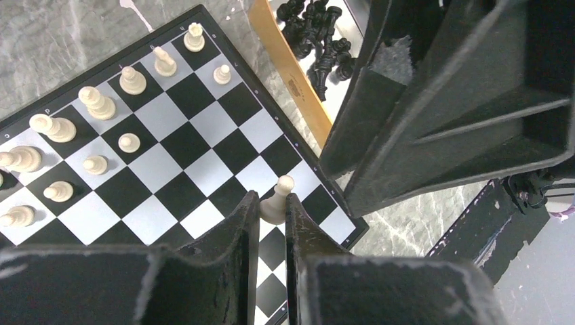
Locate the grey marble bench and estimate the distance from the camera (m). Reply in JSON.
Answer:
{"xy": [54, 40], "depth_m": 0.240}

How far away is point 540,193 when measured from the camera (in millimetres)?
424

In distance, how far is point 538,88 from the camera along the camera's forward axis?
0.319ft

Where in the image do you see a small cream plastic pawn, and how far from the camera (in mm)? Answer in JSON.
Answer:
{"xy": [276, 200], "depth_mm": 141}

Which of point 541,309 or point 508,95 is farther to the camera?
point 541,309

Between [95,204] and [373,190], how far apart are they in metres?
0.22

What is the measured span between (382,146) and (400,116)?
0.039 ft

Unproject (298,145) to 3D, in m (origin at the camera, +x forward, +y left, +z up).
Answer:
(0.296, -0.011, 0.019)

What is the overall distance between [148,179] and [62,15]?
0.510ft

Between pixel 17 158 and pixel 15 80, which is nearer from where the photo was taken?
pixel 17 158

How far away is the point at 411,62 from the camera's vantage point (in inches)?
4.07

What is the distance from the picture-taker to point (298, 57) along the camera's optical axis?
314 mm

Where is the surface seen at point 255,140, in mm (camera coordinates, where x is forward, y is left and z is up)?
(281, 29, 23)

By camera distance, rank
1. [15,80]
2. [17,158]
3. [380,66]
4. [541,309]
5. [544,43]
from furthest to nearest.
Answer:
[541,309]
[15,80]
[17,158]
[380,66]
[544,43]

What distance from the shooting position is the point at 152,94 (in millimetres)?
250

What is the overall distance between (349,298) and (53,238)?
270 millimetres

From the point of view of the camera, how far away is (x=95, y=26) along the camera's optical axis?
0.25 m

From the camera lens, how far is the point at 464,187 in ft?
1.30

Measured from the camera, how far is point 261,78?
0.30 m
